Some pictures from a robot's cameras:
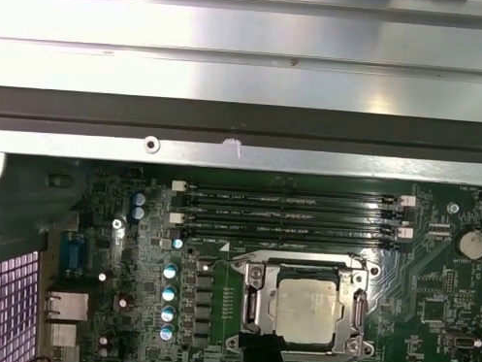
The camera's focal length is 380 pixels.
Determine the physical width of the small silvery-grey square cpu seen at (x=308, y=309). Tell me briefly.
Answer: Somewhere near 4.1 cm.
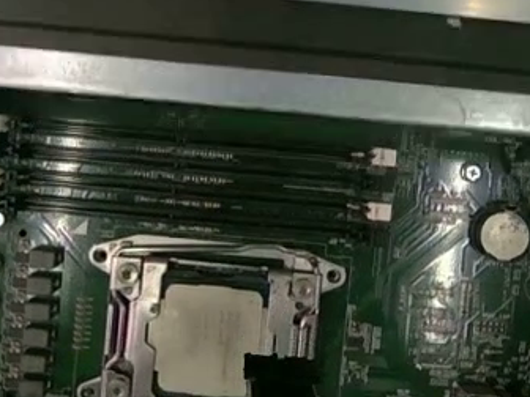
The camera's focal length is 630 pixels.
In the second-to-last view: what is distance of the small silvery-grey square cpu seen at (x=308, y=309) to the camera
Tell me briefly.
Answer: About 25.9 cm.
